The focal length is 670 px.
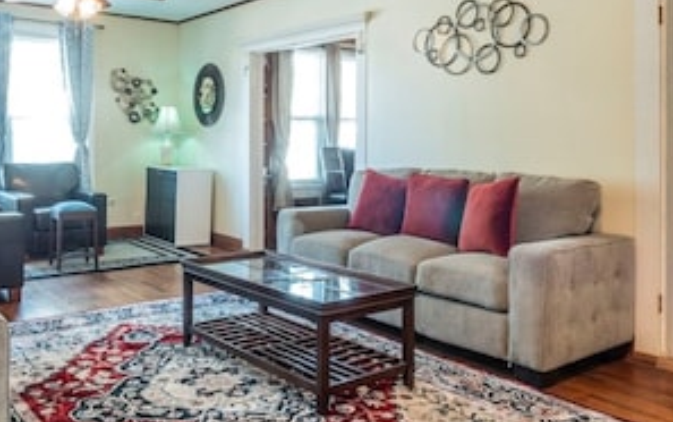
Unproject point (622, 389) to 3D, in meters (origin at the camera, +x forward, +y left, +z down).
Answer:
(3.24, -1.29, 0.81)

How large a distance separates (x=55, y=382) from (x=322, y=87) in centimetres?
519

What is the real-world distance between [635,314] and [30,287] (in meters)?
3.99

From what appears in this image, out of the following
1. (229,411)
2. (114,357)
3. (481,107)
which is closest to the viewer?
(229,411)

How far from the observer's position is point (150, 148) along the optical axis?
745 centimetres

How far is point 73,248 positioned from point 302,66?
3.13 meters

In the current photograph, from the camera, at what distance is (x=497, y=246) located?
3.66m

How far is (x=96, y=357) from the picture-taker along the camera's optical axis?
3.26 meters

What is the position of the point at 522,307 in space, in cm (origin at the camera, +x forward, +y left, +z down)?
(316, -83, 44)

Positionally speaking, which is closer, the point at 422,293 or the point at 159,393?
the point at 159,393

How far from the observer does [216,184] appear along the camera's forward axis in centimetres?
705

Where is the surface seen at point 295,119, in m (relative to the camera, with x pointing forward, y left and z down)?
(7.25, 0.47, -1.01)

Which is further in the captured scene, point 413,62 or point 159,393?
point 413,62

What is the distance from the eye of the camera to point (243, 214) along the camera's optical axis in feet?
22.0

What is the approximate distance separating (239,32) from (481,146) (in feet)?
10.5

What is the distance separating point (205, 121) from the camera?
283 inches

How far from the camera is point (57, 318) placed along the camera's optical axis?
12.9 ft

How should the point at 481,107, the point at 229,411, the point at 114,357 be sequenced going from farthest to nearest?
the point at 481,107, the point at 114,357, the point at 229,411

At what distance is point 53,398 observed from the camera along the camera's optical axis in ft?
9.01

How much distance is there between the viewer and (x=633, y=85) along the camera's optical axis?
363 cm

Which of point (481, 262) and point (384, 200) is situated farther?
point (384, 200)

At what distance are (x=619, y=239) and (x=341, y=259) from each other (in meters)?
1.49

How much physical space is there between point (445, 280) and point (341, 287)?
68cm
